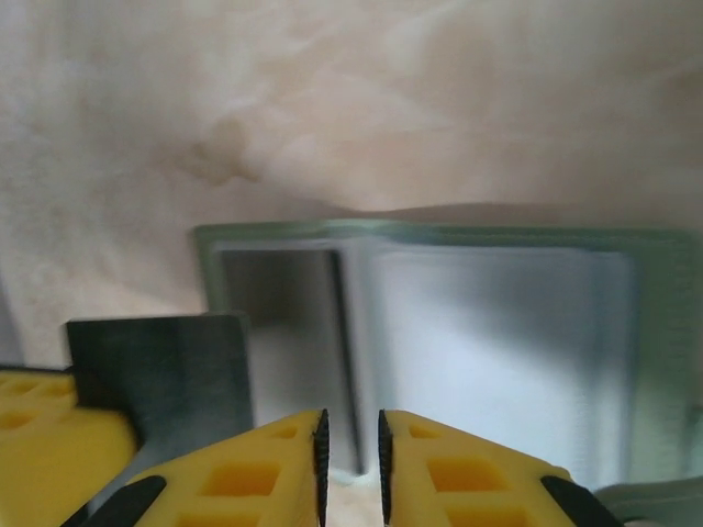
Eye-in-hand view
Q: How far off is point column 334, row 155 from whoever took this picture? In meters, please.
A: 0.141 m
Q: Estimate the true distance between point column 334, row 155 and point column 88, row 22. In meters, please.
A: 0.178 m
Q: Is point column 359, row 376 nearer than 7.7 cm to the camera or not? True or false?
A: false
